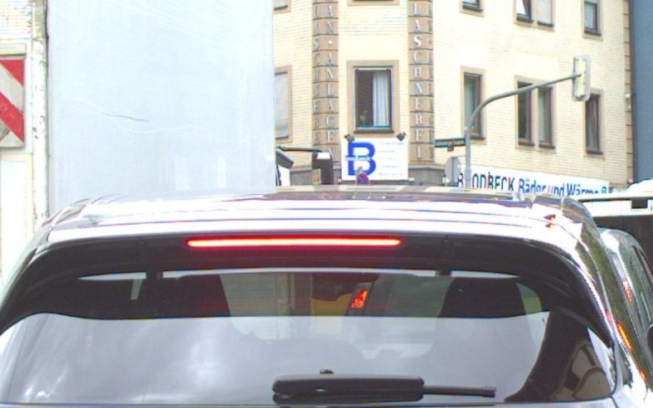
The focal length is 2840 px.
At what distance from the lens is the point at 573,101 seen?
7486 cm

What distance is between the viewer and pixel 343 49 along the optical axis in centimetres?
6927

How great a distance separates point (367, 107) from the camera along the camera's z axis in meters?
69.0

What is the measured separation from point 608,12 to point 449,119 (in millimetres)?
9155

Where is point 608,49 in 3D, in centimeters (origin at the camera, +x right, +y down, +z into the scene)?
(757, -413, 7639)

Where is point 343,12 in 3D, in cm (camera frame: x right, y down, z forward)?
(42, -463, 6929)

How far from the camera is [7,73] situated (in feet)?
42.9

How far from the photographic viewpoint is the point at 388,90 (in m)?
74.4

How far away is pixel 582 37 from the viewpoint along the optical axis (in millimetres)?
75255

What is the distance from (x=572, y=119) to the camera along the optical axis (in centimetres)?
7483

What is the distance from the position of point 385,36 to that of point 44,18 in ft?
184

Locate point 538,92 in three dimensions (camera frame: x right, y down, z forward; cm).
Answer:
(543, -284, 7281)

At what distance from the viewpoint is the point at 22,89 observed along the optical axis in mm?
13180

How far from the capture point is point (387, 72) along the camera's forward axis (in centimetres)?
7447
